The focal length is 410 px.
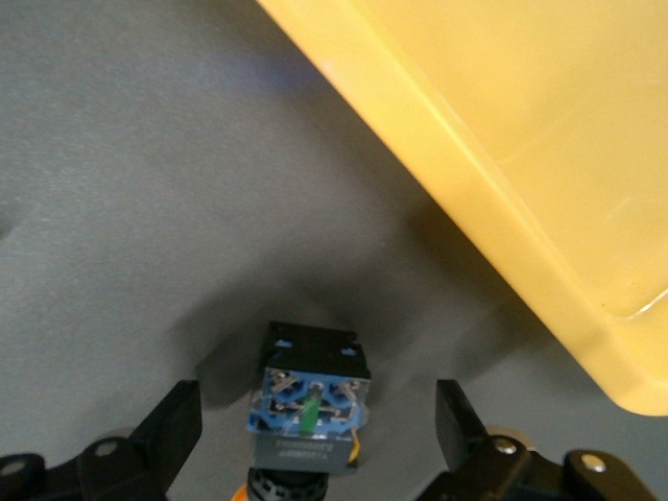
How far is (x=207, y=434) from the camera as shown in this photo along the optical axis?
0.522 ft

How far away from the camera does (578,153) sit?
138 mm

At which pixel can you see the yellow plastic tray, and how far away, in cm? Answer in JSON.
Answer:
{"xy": [502, 145], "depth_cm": 13.3}

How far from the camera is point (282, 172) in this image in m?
0.129

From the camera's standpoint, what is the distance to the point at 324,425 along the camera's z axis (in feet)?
0.412

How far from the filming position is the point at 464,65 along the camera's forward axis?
0.404ft

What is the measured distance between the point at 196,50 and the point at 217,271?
68 millimetres

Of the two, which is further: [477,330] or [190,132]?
[477,330]

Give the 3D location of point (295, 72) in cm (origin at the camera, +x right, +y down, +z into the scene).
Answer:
(-1.2, -5.3, 11.9)

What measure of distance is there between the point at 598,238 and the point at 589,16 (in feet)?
0.249

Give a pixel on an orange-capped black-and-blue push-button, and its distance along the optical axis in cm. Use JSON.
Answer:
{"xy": [308, 408], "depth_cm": 12.4}

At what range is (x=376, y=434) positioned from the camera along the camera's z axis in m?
0.171

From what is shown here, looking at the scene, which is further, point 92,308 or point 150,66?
point 92,308

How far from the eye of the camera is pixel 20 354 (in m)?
0.137

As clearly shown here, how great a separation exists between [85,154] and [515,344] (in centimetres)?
16.9

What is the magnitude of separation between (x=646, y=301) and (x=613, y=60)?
0.097 m

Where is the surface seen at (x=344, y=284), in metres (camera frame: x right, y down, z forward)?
(0.003, 0.012, 0.145)

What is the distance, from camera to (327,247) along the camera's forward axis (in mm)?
140

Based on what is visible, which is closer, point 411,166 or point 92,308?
point 411,166
